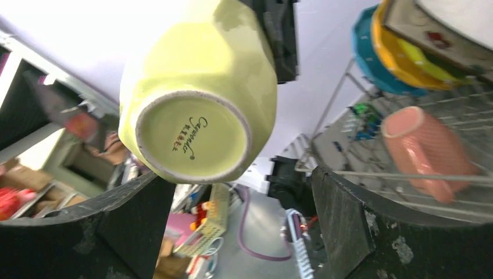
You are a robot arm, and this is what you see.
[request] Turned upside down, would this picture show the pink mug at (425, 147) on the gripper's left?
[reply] yes
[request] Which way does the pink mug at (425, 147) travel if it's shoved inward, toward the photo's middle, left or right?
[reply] left
